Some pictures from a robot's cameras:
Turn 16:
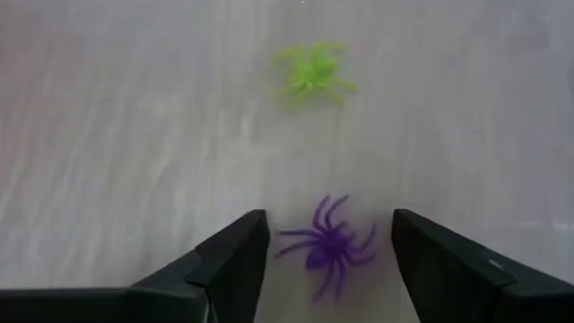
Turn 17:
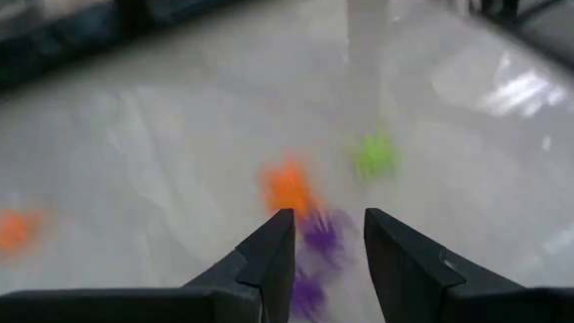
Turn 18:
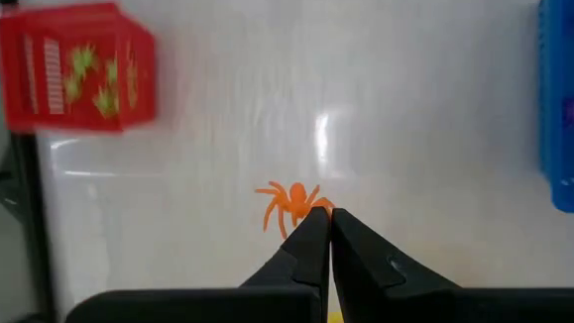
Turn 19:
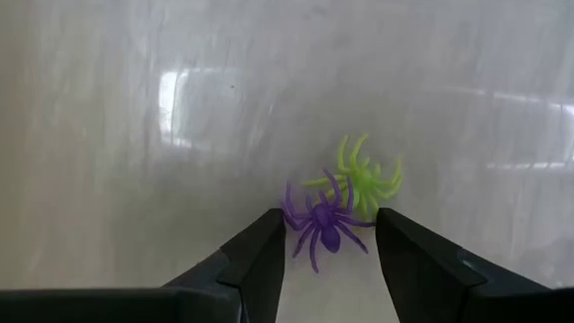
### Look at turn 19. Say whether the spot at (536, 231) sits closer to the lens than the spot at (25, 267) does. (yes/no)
No.

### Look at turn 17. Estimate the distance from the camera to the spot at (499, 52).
8 inches.

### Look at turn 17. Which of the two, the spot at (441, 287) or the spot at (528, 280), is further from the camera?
The spot at (528, 280).

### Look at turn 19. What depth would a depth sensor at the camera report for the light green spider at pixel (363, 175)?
4 inches.

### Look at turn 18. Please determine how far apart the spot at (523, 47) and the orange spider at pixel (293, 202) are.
8 inches.

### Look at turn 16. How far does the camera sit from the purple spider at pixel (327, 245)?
4 inches.

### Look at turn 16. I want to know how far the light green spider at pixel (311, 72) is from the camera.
5 inches.

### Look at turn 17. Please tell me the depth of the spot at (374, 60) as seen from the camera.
8 inches.

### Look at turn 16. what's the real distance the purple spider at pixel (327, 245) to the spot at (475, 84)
3 inches.

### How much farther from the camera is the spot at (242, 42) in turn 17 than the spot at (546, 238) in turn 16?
5 inches.

